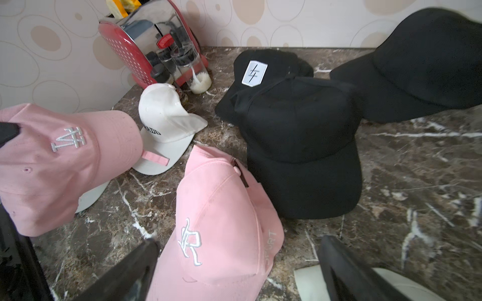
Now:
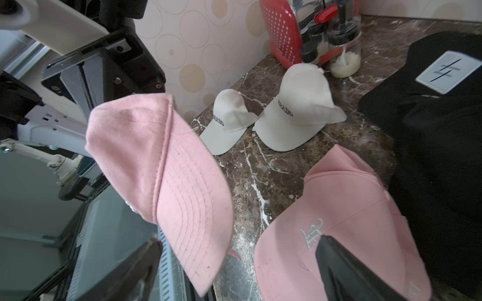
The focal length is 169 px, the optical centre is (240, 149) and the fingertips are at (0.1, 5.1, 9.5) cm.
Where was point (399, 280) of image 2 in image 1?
[256, 234]
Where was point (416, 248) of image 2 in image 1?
[271, 203]
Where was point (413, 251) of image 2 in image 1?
[268, 206]
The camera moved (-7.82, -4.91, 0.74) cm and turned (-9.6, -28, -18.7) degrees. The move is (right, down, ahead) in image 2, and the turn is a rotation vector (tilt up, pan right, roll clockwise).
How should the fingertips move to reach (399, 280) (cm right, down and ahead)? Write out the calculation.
Same point in image 1: (256, 234)
Lens distortion: small
Without the rotation = (256, 234) rotated by (9.6, 28, 18.7) degrees = (317, 224)
Shift in x = 317 - 399 = -82 px
Pixels from centre = 317 - 240 = 77 px
Depth = (focal length × move right - pixels from centre × move ahead) / shift = (169 × (-7.82) - 77 × 0.74) / (-82) = (-1321.58 - 56.98) / (-82) = -1378.56 / (-82) = 16.8 cm
Right of the camera ≈ 15.9 cm
Down from the camera ≈ 12.2 cm
Offset = (right, down, depth) - fingertips = (15.9, 12.2, 16.8) - (0.1, 5.1, 9.5) = (15.8, 7.1, 7.3) cm
Between the fingers? no
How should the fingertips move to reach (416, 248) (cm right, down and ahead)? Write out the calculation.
Same point in image 1: (271, 203)
Lens distortion: small
Without the rotation = (271, 203) rotated by (9.6, 28, 18.7) degrees = (348, 204)
Shift in x = 348 - 416 = -68 px
Pixels from centre = 348 - 240 = 108 px
Depth = (focal length × move right - pixels from centre × move ahead) / shift = (169 × (-7.82) - 108 × 0.74) / (-68) = (-1321.58 - 79.92) / (-68) = -1401.5 / (-68) = 20.6 cm
Right of the camera ≈ 21.6 cm
Down from the camera ≈ 11.3 cm
Offset = (right, down, depth) - fingertips = (21.6, 11.3, 20.6) - (0.1, 5.1, 9.5) = (21.5, 6.2, 11.1) cm
Between the fingers? no
